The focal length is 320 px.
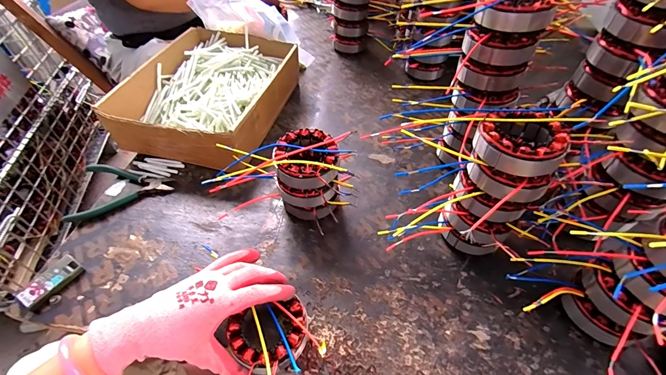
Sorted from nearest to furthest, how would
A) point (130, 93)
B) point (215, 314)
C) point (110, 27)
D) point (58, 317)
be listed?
point (215, 314), point (58, 317), point (130, 93), point (110, 27)

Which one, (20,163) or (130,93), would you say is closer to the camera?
(130,93)

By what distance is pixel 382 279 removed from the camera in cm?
42.7

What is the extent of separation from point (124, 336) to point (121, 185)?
0.315m

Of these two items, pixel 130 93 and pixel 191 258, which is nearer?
pixel 191 258

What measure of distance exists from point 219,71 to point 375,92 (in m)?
0.328

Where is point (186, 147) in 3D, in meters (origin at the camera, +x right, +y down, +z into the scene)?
(-0.234, -0.064, 0.516)

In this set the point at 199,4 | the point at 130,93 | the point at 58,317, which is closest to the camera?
the point at 58,317

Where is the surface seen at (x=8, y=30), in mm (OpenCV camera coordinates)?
(-904, -436, 901)

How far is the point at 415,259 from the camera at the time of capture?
0.446m

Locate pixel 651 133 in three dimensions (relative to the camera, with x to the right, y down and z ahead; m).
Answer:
(0.328, -0.056, 0.333)

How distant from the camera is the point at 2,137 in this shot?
818 mm

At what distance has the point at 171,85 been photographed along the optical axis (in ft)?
2.025

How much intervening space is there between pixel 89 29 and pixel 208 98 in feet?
2.254

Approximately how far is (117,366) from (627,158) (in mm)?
565

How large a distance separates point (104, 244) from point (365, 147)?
43.7 centimetres

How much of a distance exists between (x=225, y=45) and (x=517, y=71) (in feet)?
1.844

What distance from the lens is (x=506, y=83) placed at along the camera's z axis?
1.469 feet

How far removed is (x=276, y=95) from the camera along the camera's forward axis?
0.601 metres

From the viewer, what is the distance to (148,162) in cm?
54.7

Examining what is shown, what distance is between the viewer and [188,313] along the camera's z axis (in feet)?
1.010

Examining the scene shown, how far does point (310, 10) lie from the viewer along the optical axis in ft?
3.218

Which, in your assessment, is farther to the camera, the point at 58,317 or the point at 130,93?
the point at 130,93
